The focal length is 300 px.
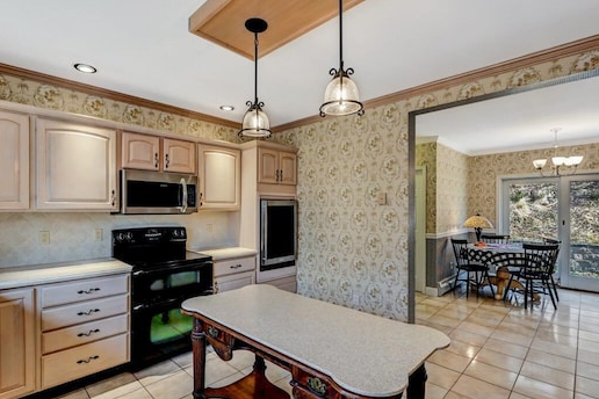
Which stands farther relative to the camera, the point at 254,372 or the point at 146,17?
the point at 254,372

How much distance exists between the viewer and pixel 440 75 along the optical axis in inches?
105

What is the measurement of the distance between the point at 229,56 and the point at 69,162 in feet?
5.12

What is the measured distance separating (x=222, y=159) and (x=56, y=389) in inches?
97.0

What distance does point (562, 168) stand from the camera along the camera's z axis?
5.52m

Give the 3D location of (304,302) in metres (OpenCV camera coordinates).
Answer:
(0.03, 0.64, 1.91)

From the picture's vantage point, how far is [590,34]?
2088 mm

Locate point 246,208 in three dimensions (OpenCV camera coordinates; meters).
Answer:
(-0.64, 0.10, 3.56)

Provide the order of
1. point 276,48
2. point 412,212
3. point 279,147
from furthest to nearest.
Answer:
1. point 279,147
2. point 412,212
3. point 276,48

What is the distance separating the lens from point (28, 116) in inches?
85.7

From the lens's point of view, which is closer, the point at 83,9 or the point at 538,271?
the point at 83,9

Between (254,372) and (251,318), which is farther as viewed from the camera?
(254,372)

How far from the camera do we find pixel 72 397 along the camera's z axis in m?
2.16

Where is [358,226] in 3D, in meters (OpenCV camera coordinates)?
(0.63, 0.30, 3.37)

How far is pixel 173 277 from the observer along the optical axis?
2714 millimetres

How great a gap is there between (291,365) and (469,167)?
6387 millimetres

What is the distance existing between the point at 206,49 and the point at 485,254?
469 centimetres

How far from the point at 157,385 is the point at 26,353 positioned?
0.94 metres

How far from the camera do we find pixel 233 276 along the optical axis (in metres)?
3.24

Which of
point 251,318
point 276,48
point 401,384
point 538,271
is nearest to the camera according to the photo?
point 401,384

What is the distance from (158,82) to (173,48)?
0.70 meters

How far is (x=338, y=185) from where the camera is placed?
3555mm

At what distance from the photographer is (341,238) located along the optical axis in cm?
351
